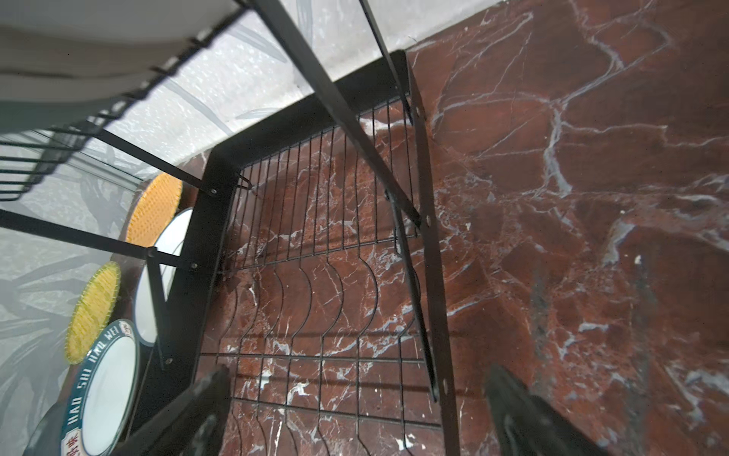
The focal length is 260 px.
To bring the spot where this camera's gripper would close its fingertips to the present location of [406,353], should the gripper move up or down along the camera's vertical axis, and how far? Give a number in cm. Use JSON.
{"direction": "down", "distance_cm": 4.5}

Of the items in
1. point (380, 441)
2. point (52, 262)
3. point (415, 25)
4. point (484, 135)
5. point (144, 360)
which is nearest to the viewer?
point (380, 441)

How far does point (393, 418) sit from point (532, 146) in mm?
237

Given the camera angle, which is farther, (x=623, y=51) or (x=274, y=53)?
(x=274, y=53)

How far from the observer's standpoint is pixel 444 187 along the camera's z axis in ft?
0.799

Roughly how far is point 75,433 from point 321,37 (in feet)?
2.213

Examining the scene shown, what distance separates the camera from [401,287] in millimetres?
232

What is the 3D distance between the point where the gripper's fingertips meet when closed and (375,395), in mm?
142

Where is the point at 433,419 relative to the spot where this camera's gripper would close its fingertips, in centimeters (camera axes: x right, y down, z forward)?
(5.6, 8.0, 9.2)

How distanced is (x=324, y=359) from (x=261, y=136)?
0.864ft

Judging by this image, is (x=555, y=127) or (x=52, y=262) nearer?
(x=555, y=127)

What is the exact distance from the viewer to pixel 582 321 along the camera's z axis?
16.6 centimetres

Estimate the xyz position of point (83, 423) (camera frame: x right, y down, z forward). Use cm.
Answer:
(-43.4, 28.8, 40.6)

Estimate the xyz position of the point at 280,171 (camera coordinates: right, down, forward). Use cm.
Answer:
(-11.2, -8.0, 37.9)

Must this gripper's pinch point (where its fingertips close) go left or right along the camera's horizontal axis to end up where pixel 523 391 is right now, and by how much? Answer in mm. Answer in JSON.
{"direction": "right", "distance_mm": 49}

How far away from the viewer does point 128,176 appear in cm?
69.2

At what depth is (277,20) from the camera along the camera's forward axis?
0.071 metres

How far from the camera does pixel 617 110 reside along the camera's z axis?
19.5cm

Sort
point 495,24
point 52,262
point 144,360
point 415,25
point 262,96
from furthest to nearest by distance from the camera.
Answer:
point 52,262 > point 262,96 > point 144,360 > point 415,25 > point 495,24

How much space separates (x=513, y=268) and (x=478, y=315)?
0.043 m

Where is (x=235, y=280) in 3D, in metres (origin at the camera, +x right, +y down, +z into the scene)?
(-0.164, 0.065, 0.349)

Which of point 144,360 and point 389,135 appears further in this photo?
point 144,360

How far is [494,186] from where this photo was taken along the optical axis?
0.725 feet

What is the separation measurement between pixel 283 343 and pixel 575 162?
0.307 metres

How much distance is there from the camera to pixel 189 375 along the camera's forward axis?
28.3cm

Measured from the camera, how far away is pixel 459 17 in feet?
1.021

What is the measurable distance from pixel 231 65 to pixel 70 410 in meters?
0.587
